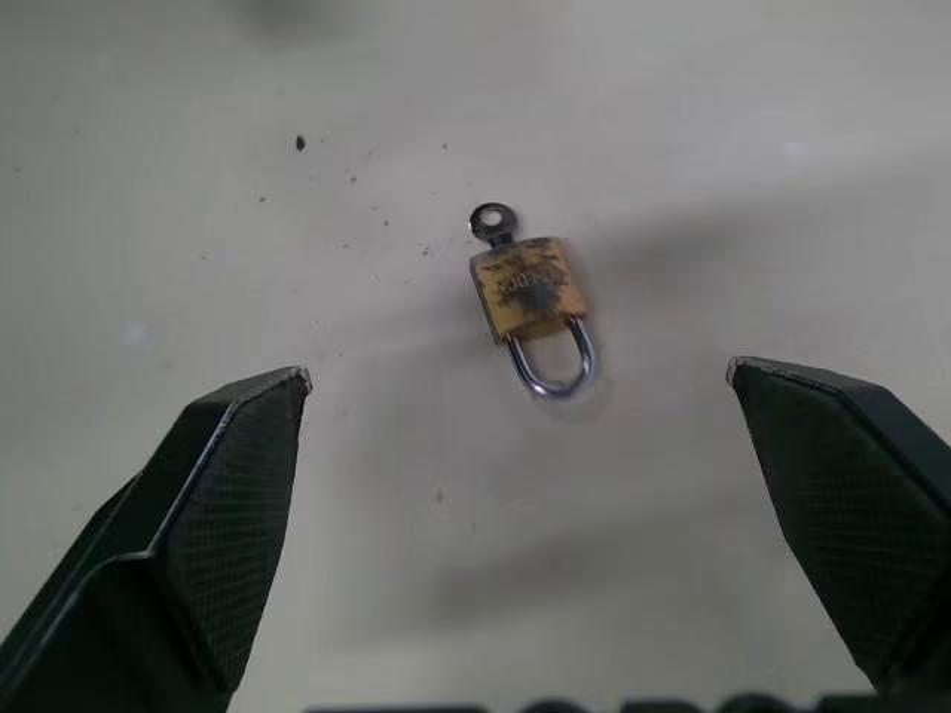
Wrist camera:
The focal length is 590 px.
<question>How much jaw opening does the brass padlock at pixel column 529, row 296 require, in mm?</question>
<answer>Approx. 22mm.</answer>
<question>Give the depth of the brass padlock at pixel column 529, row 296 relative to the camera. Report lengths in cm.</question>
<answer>Approx. 14.1cm.</answer>
